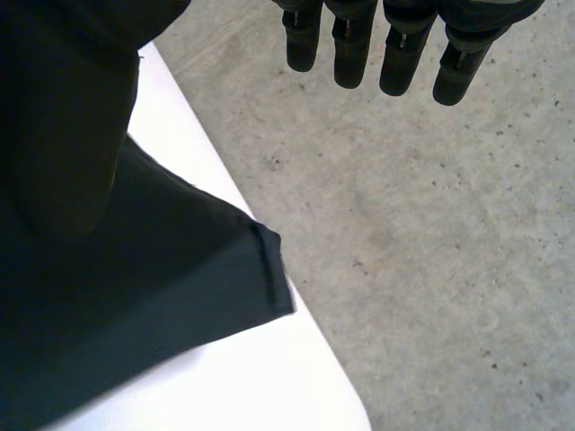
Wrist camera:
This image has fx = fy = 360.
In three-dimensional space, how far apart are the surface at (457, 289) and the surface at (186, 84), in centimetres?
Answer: 52.6cm
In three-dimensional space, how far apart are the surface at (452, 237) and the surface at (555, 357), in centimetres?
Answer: 22.6cm
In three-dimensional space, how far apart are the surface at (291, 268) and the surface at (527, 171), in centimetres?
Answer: 36.7cm
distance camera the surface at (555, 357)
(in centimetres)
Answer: 50.4cm
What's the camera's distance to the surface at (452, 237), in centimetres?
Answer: 51.4cm
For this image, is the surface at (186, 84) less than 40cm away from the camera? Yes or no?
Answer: No
